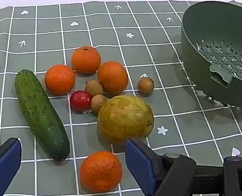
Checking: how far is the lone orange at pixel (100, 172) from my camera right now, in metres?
It's 0.292 m away.

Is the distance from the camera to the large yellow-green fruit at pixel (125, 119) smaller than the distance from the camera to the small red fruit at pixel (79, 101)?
yes

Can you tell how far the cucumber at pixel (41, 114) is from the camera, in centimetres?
Around 32.9 cm.

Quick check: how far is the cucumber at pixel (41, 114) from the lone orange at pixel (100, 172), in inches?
4.0 in

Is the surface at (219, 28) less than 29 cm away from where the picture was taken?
no

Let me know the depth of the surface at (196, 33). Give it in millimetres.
Estimated at 476 mm.

